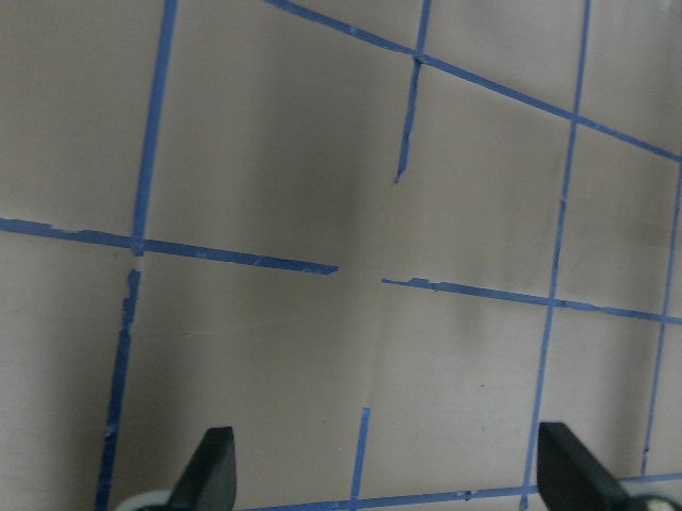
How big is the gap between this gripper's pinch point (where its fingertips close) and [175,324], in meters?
0.315

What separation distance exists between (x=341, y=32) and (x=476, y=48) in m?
0.169

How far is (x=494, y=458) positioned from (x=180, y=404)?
15.12 inches

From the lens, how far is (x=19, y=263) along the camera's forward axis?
14.92 inches

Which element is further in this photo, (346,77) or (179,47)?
(346,77)

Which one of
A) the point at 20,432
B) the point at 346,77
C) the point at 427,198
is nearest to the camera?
the point at 20,432

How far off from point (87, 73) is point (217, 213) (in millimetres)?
149

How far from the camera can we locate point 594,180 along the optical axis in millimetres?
654

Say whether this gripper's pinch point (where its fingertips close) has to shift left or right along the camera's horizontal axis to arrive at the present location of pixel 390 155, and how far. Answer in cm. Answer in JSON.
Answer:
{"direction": "right", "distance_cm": 3.6}

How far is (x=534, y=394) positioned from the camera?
625 mm

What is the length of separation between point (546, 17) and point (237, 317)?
20.17 inches

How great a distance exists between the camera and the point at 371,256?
0.513 metres

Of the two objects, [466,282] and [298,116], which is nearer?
[298,116]

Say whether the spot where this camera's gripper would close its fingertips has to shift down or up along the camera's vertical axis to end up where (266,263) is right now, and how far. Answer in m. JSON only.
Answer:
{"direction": "up", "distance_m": 0.052}

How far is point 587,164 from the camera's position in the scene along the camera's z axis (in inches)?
25.50

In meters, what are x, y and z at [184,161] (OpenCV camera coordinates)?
(-0.138, -0.084, 0.428)

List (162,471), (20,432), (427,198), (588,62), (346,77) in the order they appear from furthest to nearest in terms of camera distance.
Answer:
(588,62) → (427,198) → (346,77) → (162,471) → (20,432)

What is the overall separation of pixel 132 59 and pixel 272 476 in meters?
0.396

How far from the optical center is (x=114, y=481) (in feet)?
1.365

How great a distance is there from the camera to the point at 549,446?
0.136m

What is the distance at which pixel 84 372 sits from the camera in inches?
15.84

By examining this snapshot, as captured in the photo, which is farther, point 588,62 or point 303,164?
point 588,62

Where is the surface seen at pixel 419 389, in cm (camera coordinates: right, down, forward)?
(8.3, 14.6, 54.8)

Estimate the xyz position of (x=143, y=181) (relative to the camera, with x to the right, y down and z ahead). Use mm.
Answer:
(-168, -64, 415)

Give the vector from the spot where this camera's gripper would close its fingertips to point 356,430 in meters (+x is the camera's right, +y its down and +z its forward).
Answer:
(0.000, 0.123, 0.355)

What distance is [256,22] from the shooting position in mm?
450

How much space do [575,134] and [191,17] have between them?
480 mm
